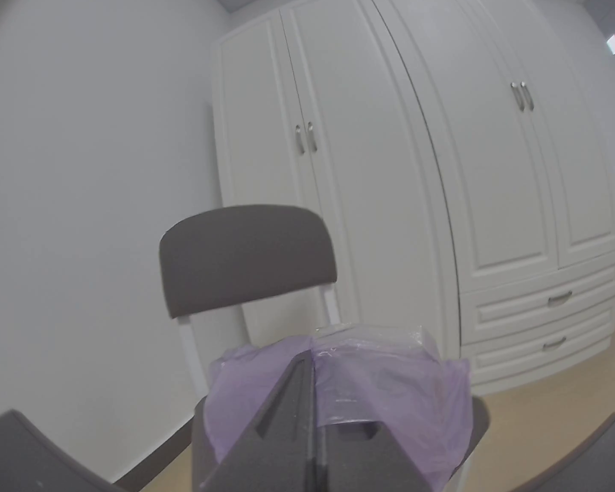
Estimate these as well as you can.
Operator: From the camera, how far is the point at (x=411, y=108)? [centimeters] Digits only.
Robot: 59.9
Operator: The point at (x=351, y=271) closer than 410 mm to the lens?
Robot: No.
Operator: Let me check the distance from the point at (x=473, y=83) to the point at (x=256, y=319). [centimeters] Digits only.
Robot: 117.7
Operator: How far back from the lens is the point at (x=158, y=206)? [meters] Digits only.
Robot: 0.791
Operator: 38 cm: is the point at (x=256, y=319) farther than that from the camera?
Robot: Yes.
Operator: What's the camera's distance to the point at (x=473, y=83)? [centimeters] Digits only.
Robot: 51.6
